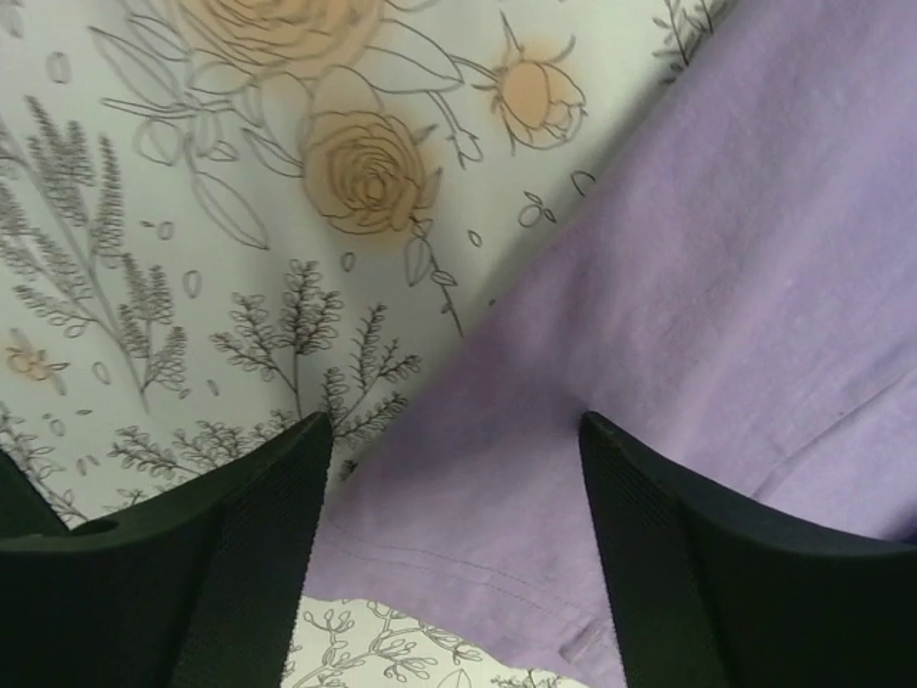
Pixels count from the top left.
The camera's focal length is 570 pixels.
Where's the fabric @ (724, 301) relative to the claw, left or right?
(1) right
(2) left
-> 1
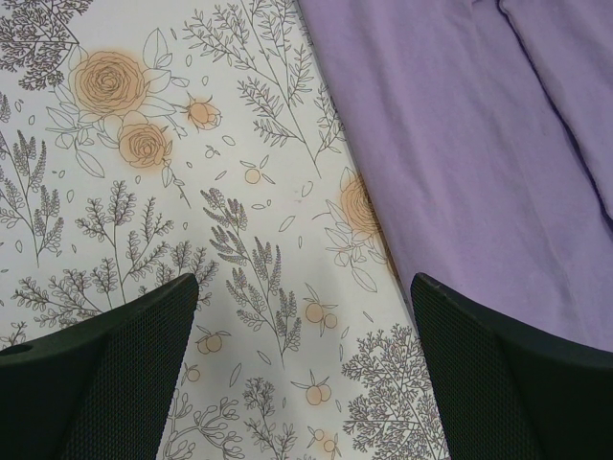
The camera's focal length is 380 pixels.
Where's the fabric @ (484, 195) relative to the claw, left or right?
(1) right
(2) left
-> 1
